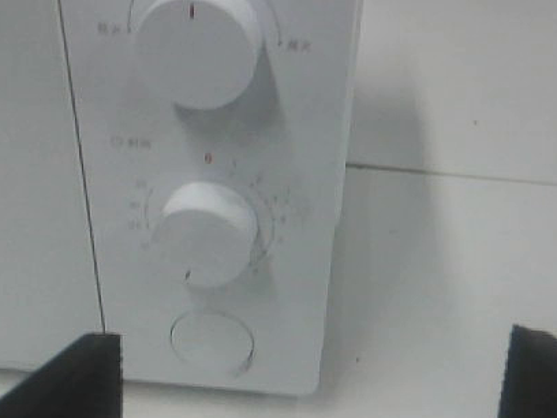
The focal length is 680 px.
Of the surface at (66, 116) and the surface at (27, 346), which lies nearer to the camera? Comparing how far the surface at (66, 116) and the surface at (27, 346) are from the camera, the nearer is the surface at (66, 116).
How far away does the surface at (414, 191) sit from the point where this was shot? The depth of the surface at (414, 191) is 507mm.
Between the surface at (453, 213) and the surface at (88, 130), which is nearer the lens? Between the surface at (88, 130) and the surface at (453, 213), the one that comes first in depth is the surface at (88, 130).
Estimate the true distance between the surface at (459, 157) and the surface at (88, 130). Going straight from the surface at (459, 157) to the surface at (88, 130) covers 378mm.
Of the two, the surface at (331, 411) and the surface at (459, 157), which is closest to the camera? Between the surface at (331, 411) and the surface at (459, 157), the one that comes first in depth is the surface at (331, 411).
Distance from the surface at (453, 213) to the surface at (27, 346)? The surface at (27, 346) and the surface at (453, 213) are 298mm apart.
Measure how far the surface at (414, 191) and the surface at (66, 116) are from each other. Between the surface at (414, 191) and the surface at (66, 116), the distance is 315mm.
